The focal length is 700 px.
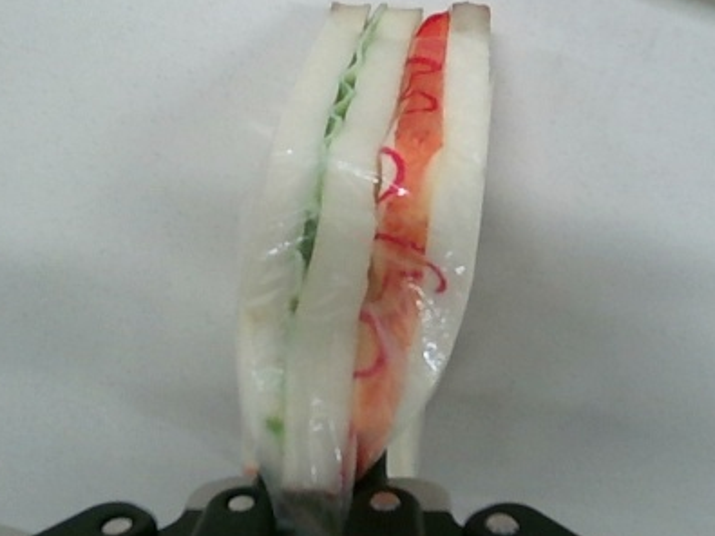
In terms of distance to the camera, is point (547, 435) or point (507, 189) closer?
point (507, 189)

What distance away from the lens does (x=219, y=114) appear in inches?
8.72

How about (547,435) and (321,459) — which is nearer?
(321,459)

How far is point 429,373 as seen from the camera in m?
0.129

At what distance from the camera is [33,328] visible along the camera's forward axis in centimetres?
24.6

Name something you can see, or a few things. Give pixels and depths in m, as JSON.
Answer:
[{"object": "tray", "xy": [708, 323], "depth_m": 0.228}, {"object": "sandwich", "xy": [364, 243], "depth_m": 0.132}]

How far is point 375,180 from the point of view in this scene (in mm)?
136

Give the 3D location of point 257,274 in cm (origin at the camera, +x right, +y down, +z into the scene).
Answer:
(-1.9, 0.1, 13.3)

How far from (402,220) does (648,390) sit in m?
0.144

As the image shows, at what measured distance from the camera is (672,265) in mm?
223

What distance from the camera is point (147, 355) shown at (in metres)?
0.246

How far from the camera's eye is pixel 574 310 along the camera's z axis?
0.230 m

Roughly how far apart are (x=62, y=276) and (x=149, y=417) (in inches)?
2.26

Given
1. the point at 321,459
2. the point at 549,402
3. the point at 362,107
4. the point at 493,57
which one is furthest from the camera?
the point at 549,402

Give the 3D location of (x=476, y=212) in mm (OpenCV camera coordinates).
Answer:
(23, -11, 136)

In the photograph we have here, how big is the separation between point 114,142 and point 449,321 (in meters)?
0.144

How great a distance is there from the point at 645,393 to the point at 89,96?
0.207 m

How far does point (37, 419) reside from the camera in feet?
0.838
